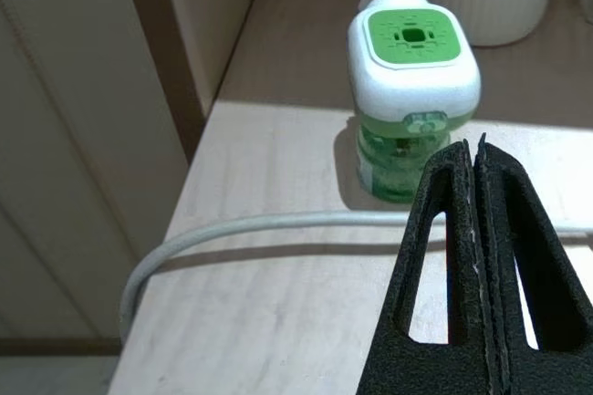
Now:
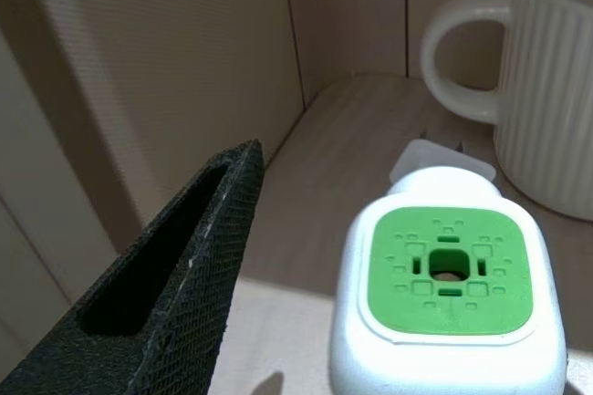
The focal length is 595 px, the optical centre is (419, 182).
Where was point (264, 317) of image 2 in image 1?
[273, 122]
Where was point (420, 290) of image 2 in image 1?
[401, 47]
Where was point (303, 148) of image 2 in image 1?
[264, 17]
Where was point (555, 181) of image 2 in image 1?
hidden
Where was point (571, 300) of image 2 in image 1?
hidden
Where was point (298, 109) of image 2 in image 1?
out of view
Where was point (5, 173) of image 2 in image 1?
out of view
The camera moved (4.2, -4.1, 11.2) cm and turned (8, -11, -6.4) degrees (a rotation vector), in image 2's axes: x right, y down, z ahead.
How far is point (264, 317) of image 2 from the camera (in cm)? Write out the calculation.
Match in image 1: (273, 122)
Lens distortion: small
Corrected for the turn = (273, 122) rotated by (-8, 11, 6.4) degrees = (393, 197)
Parallax in x = 393 - 264 = 129 px
Pixels from centre = 393 - 419 = -26 px
Depth = (focal length × move right - pixels from centre × move ahead) / parallax = (595 × 4.2 - (-26) × 11.2) / 129 = (2499 - (-291.2)) / 129 = 2790.2 / 129 = 21.6 cm
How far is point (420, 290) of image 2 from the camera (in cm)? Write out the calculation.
Match in image 1: (401, 47)
Lens distortion: small
Corrected for the turn = (401, 47) rotated by (-8, 11, 6.4) degrees = (526, 136)
Parallax in y = 136 - 290 = -154 px
Pixels from centre = 136 - 182 = -46 px
Depth = (focal length × move down - pixels from centre × move ahead) / parallax = (595 × (-4.1) - (-46) × 11.2) / (-154) = (-2439.5 - (-515.2)) / (-154) = -1924.3 / (-154) = 12.5 cm
